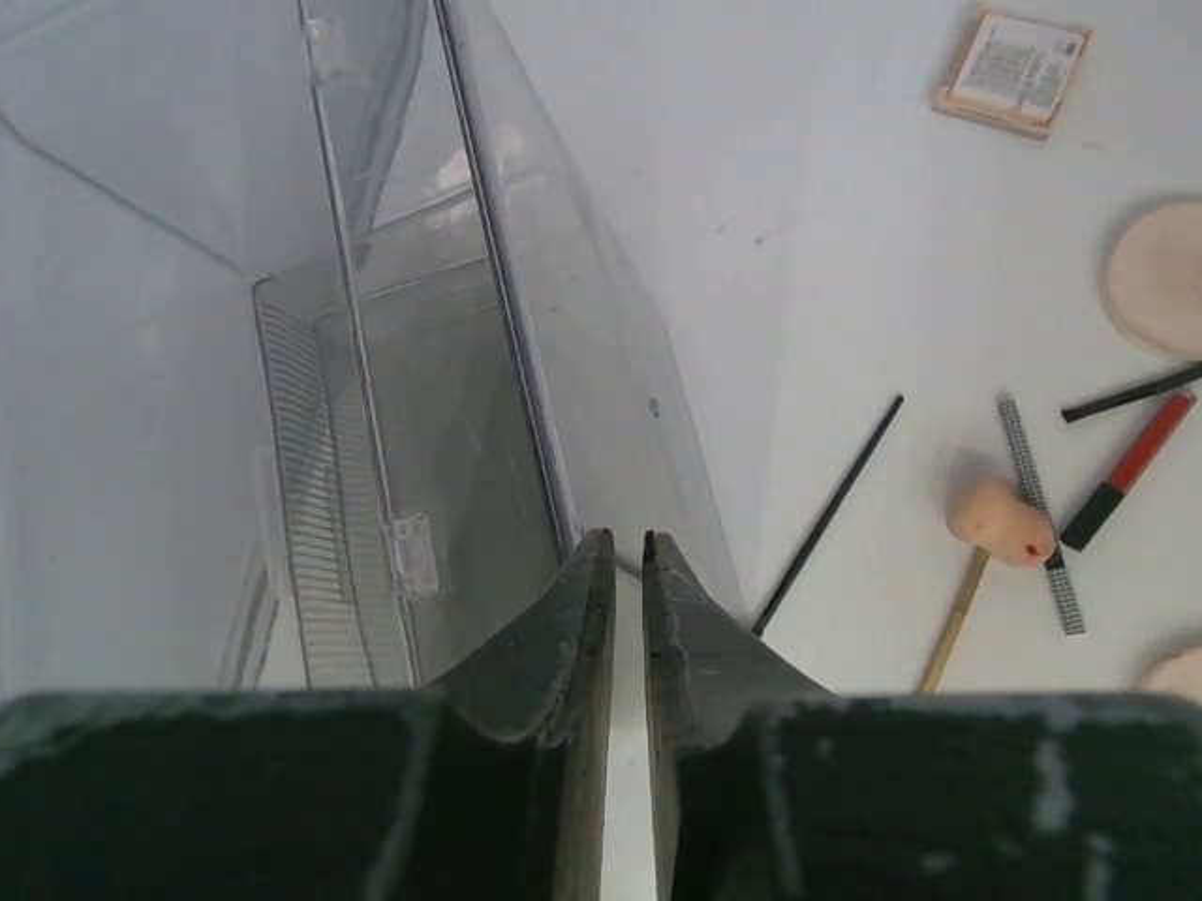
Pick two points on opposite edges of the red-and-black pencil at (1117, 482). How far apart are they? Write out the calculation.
Actual span ≈ 10.4 cm
Opposite edges: (1069, 545), (1188, 392)
Apparent span = √((1188 − 1069)² + (545 − 392)²) = 194 px
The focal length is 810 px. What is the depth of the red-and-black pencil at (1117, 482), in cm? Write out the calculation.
Distance = focal length × actual span ÷ apparent span = 810 × 10.4 ÷ 194 = 43.4 cm
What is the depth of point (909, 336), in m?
0.475
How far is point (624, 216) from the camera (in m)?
0.531
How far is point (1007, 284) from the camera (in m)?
0.468
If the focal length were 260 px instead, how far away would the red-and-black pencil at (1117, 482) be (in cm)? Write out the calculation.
Distance = focal length × actual span ÷ apparent span = 260 × 10.4 ÷ 194 = 13.9 cm
